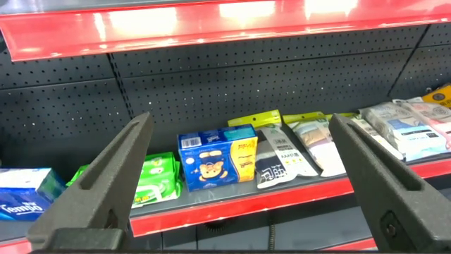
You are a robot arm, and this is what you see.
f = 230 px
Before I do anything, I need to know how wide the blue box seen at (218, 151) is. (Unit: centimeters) 15.4cm
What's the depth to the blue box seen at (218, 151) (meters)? 0.470m
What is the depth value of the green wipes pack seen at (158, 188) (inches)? 18.6in
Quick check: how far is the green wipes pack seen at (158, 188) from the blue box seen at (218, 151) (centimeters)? 14.5cm
